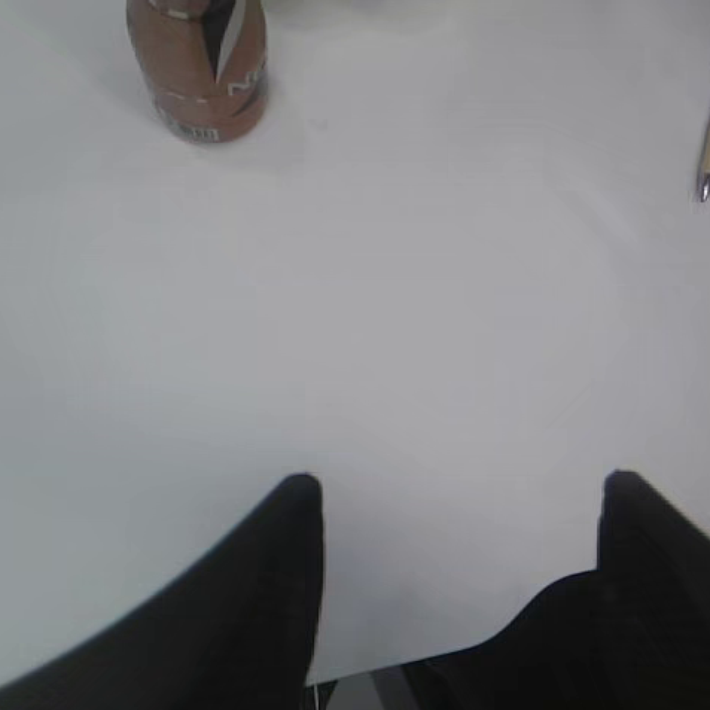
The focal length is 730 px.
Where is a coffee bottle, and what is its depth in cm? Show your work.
Pixel: (201, 48)
Edges: (143, 71), (265, 71)
Span in pixels = 265 - 143 = 122 px
Real span ≈ 5.1 cm
Depth = focal length * real span / span in pixels = 730 * 5.1 / 122 = 30.5 cm
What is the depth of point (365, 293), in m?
0.387
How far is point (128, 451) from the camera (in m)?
0.346
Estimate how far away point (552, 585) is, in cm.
38.6
